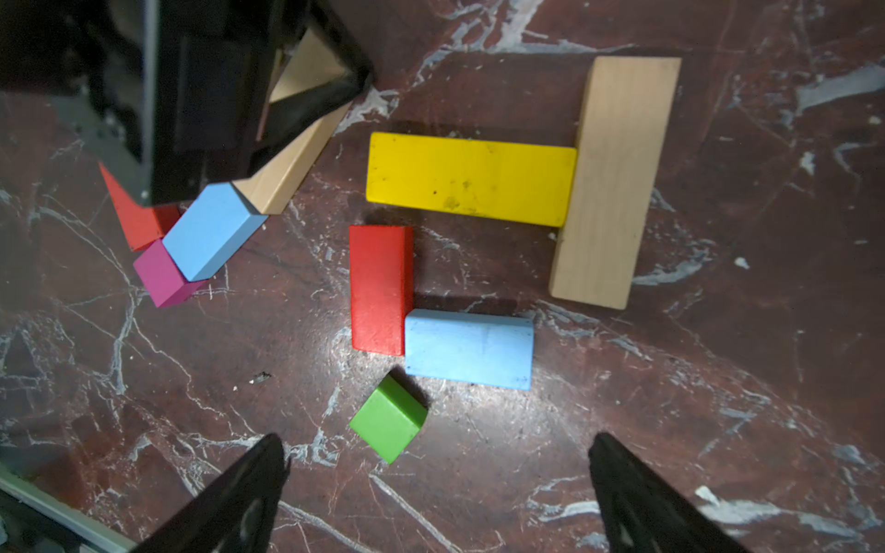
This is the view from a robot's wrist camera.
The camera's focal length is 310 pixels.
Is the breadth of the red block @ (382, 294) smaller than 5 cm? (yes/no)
Yes

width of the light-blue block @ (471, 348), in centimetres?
3.0 cm

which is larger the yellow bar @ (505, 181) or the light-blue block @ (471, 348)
The yellow bar

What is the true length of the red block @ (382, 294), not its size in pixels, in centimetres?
5.9 cm

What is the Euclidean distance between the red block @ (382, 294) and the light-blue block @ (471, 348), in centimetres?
4.9 cm

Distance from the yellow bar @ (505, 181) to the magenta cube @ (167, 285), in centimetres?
20.3 cm

